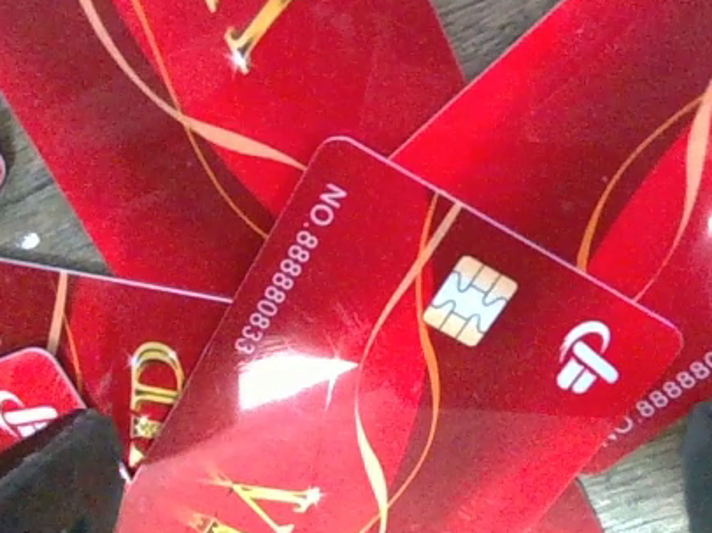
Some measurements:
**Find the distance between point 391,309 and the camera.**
approximately 91 mm

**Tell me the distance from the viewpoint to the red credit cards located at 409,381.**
approximately 95 mm

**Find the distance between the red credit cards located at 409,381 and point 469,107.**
approximately 38 mm

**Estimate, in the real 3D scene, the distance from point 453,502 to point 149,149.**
approximately 65 mm

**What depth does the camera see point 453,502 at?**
approximately 102 mm

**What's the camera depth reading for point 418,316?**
approximately 91 mm

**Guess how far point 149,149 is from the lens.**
approximately 87 mm

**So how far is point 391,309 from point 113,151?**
approximately 41 mm

